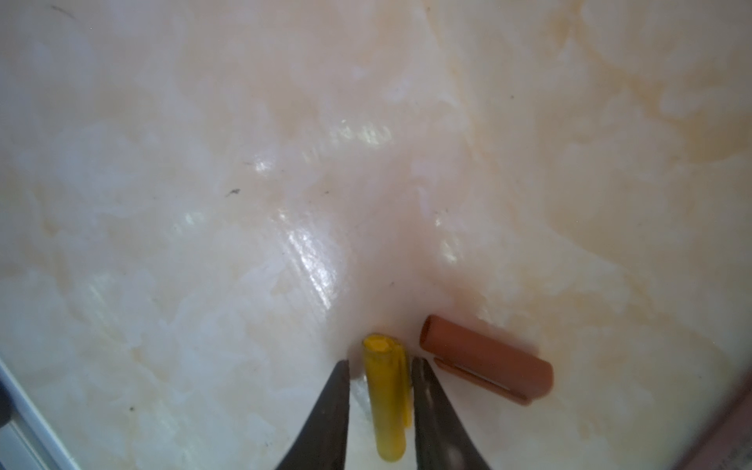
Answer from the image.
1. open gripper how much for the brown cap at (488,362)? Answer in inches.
0.7 in
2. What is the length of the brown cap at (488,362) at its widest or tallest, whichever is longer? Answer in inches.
1.8 in
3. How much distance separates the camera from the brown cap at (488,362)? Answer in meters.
0.085 m
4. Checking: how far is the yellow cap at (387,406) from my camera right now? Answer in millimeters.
92 mm
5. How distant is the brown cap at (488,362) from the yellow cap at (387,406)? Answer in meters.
0.038 m
